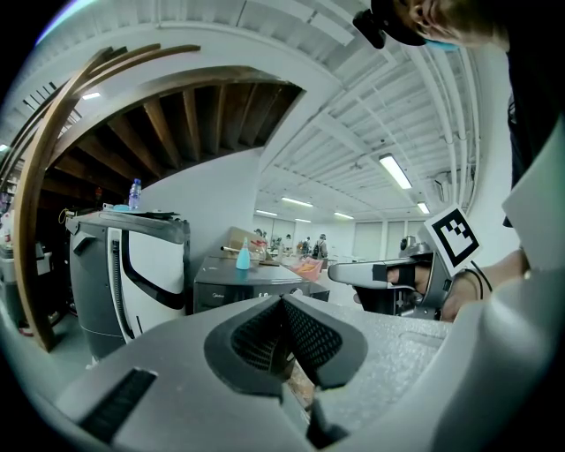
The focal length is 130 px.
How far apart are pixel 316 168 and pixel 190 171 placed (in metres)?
2.46

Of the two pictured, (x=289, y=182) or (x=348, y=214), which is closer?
(x=289, y=182)

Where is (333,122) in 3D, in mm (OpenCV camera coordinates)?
(671, -1347, 1407)

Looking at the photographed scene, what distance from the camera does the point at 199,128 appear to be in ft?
3.71

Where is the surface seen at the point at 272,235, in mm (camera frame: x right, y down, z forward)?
(-395, 415, 5527)

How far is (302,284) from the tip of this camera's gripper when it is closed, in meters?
0.66

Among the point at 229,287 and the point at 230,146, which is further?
the point at 230,146

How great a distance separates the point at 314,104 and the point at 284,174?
7.345 feet

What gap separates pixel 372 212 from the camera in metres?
4.53

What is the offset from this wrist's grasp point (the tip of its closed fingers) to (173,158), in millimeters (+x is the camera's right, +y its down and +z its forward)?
(-1299, -854, 1111)

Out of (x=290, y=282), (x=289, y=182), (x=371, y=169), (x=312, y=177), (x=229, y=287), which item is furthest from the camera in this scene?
(x=289, y=182)

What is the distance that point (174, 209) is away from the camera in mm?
1520

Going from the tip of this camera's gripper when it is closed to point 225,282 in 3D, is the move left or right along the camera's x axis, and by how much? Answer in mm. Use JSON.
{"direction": "left", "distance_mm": 257}

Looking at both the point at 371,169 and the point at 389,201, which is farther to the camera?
the point at 389,201

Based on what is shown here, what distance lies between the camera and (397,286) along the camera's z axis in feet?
0.38

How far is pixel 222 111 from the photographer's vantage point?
101.4 centimetres

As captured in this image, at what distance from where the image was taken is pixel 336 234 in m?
5.69

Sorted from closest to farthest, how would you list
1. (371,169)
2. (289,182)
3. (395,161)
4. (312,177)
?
(395,161), (371,169), (312,177), (289,182)

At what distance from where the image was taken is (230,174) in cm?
192.0

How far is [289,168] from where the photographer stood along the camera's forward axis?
301.9cm

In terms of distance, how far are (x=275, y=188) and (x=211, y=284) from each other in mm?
4125

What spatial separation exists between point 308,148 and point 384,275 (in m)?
2.55

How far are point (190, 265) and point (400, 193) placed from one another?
16.046 ft

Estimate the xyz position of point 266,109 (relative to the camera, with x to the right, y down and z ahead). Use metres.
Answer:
(-0.172, -1.290, 1.183)

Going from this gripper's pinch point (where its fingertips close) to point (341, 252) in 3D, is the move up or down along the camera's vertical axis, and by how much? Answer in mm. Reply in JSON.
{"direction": "down", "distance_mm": 1166}

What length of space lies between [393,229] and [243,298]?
612.8cm

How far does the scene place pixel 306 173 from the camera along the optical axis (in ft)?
10.28
